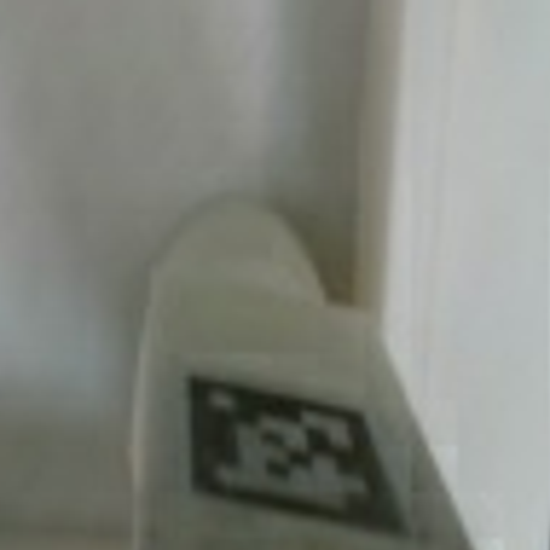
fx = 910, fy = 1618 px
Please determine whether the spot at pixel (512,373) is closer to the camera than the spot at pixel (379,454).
No
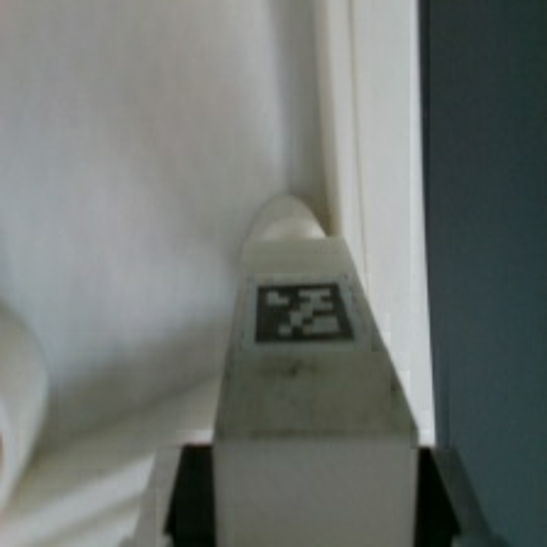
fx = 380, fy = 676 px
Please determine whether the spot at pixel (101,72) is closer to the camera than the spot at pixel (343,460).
No
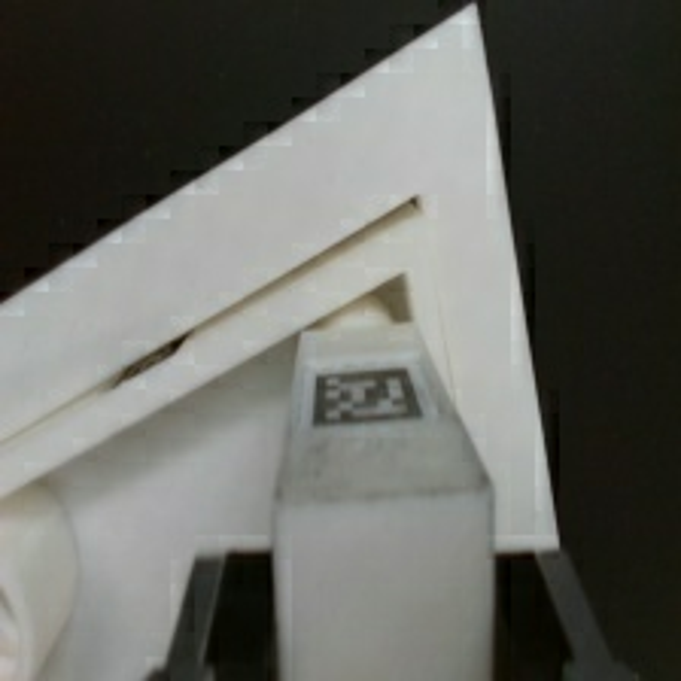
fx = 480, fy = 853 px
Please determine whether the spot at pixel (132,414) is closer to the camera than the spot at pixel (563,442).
Yes
